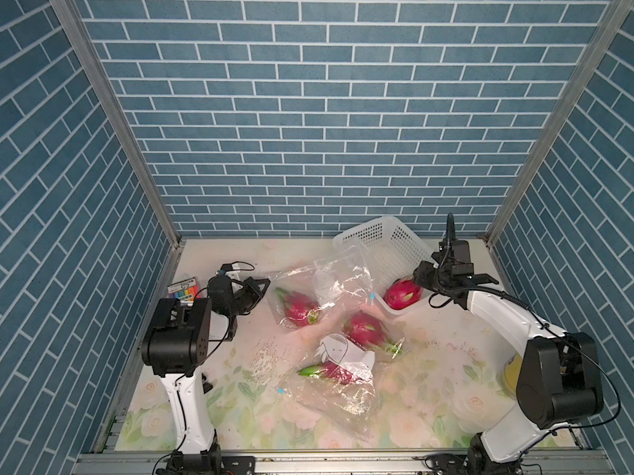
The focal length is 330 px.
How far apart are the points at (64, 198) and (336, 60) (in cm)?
70.3
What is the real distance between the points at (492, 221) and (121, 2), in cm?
124.4
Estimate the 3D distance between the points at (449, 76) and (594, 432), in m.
0.956
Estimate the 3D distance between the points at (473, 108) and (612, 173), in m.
0.363
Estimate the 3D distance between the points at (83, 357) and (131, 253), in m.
0.328
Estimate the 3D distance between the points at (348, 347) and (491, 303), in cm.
38.0
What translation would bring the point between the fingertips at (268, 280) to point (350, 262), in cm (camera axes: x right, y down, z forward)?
25.1, -5.7, 0.8
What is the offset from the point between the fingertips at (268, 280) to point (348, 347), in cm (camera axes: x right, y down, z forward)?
23.2, 16.7, -16.0
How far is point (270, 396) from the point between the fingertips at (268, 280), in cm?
33.5
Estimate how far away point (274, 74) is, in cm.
83.5
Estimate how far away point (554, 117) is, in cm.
90.7
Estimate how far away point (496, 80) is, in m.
0.850
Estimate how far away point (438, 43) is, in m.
0.781
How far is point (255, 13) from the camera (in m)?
0.735
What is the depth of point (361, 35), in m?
0.772
